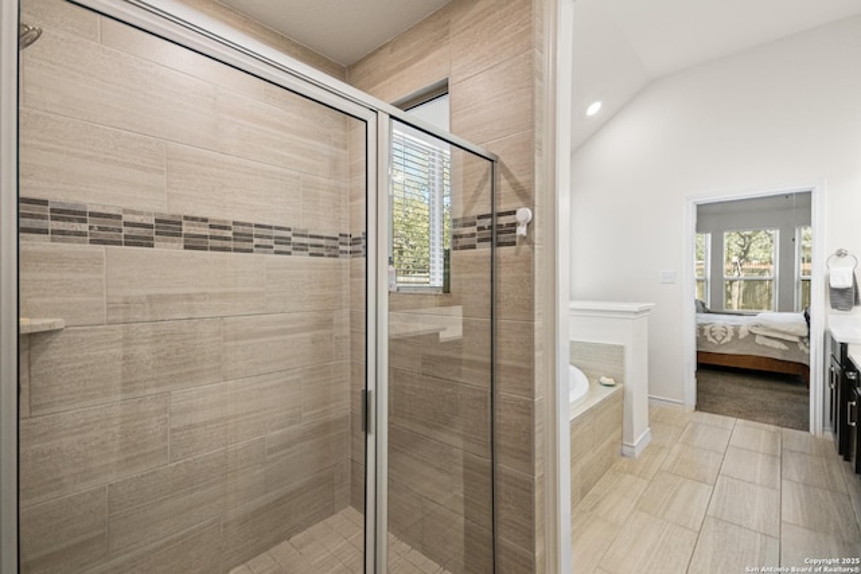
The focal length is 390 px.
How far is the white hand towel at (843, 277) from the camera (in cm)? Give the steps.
Edges: (828, 277), (854, 277)
Actual size ≈ 18.3 cm
Size in the image = 854 - 828 = 26 px
Depth = focal length * actual size / size in the image = 390 * 18.3 / 26 = 274.5 cm
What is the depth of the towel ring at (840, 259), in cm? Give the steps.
Edges: (825, 260), (858, 261)
Actual size ≈ 24.2 cm
Size in the image = sqrt((858 - 825)^2 + (261 - 260)^2) = 33 px
Depth = focal length * actual size / size in the image = 390 * 24.2 / 33 = 286.0 cm
